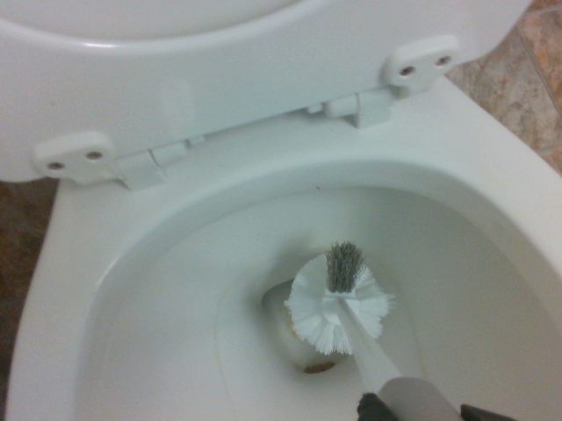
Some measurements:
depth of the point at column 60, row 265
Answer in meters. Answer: 0.288 meters
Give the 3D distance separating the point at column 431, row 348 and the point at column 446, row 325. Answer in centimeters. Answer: 3.1 centimeters
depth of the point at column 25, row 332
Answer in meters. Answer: 0.277 meters
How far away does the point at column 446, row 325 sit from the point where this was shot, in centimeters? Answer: 40.7 centimeters
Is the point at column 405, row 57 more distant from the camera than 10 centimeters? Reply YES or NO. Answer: YES
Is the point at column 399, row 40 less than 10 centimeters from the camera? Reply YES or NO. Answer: NO
